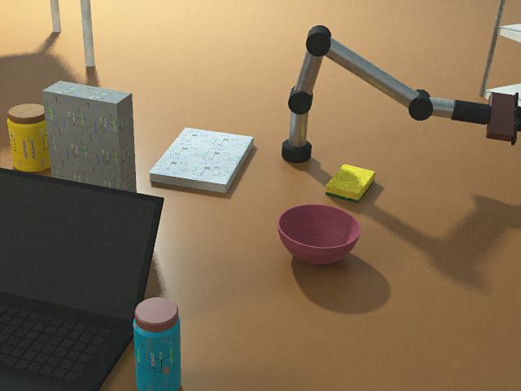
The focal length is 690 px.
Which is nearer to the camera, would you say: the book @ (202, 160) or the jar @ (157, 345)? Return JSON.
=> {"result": "jar"}
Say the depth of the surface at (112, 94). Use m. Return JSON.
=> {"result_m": 1.29}
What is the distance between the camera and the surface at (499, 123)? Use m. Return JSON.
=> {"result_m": 1.47}
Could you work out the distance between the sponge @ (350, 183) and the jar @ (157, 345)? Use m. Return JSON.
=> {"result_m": 0.68}
